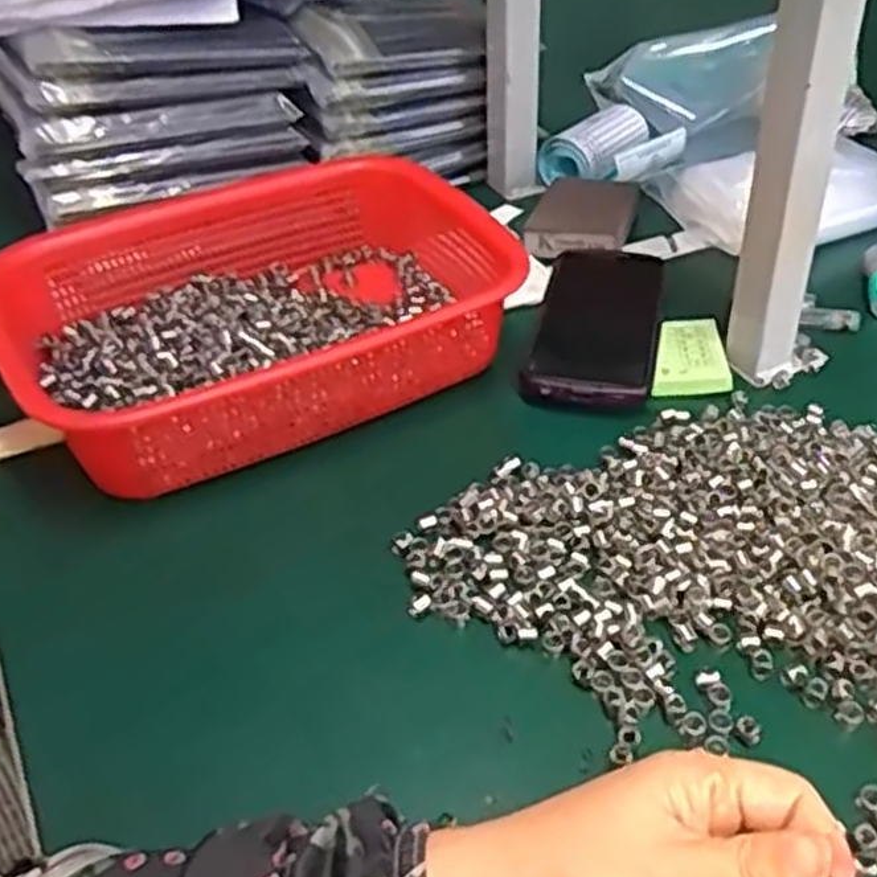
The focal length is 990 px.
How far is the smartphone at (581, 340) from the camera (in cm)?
63.7
